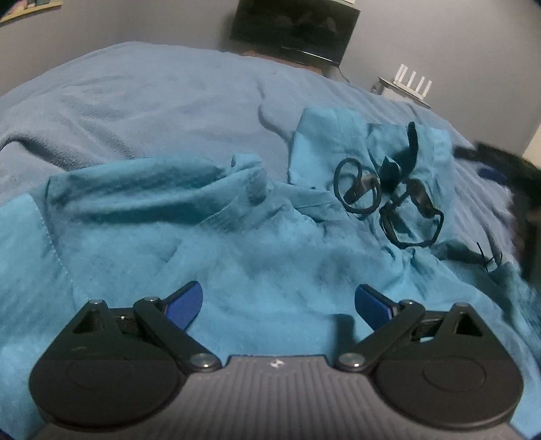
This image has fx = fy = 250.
Which is nearest the camera out of the surface at (443, 47) and the surface at (76, 293)?
surface at (76, 293)
How far into the scene is the surface at (274, 19), counting from the camera in feet? Roughly is fine. Just the number.
4
Estimate the camera's range to the surface at (471, 134). In feet, please. Roughly is fine. Just the number.
5
Estimate how far from the lens the surface at (240, 45) is. In feet, please. Roughly is fine. Just the number.
5
Is it the surface at (289, 134) or the surface at (91, 284) that's closer to the camera?
surface at (91, 284)
